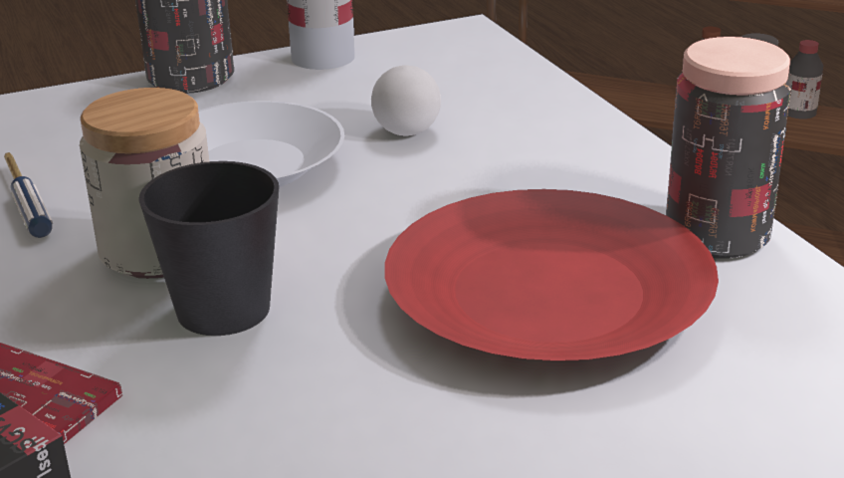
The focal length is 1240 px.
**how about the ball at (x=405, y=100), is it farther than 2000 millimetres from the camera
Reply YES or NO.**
NO.

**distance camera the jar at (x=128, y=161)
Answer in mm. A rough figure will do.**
780 millimetres.

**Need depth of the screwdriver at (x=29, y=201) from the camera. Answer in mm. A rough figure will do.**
891 millimetres.

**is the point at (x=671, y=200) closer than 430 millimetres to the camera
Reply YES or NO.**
NO.

